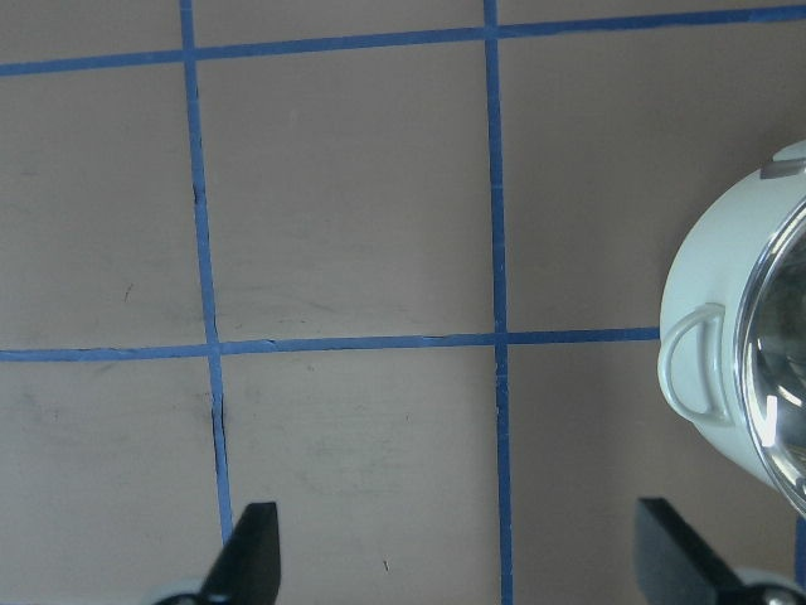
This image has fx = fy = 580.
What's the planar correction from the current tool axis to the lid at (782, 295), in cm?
The gripper should go 25.3 cm to the right and 3.7 cm up.
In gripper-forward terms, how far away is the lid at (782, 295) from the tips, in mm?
I'd say 254 mm.
